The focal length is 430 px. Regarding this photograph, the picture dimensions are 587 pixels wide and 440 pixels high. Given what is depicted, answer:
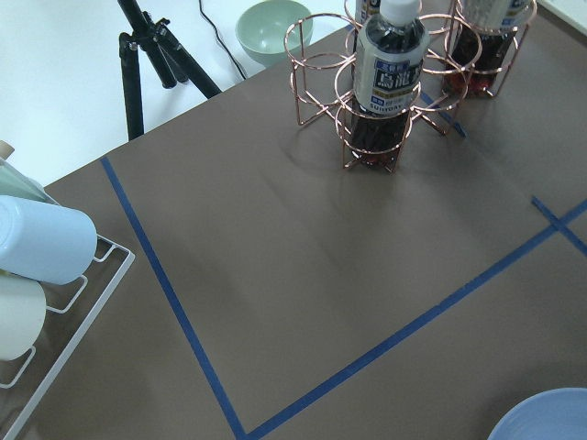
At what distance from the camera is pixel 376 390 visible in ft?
1.35

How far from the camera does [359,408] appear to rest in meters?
0.41

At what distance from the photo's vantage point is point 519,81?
1.836 ft

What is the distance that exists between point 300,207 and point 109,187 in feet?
0.81

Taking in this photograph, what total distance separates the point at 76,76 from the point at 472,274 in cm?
122.2

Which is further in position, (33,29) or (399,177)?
(33,29)

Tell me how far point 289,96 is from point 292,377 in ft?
1.19

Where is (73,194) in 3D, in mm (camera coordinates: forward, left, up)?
(543, 280, 35)

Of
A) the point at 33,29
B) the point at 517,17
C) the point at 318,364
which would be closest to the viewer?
the point at 318,364

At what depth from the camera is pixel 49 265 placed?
1.240ft

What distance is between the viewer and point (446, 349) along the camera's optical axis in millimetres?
424

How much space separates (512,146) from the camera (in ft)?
1.70

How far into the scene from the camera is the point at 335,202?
50.6cm

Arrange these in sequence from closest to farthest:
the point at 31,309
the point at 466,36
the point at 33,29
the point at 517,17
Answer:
the point at 31,309 < the point at 517,17 < the point at 466,36 < the point at 33,29

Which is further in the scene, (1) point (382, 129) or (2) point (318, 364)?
(1) point (382, 129)

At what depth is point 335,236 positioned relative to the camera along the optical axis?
48.7 centimetres

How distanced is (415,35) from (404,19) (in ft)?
0.06

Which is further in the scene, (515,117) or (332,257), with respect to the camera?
(515,117)

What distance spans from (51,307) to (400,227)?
0.39 m

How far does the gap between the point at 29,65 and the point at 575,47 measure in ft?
4.51

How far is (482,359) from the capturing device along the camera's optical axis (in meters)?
0.42

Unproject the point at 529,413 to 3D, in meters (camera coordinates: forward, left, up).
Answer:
(0.379, -0.210, -0.171)

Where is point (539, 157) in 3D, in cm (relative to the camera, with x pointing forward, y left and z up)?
(50.9, -29.3, 7.8)
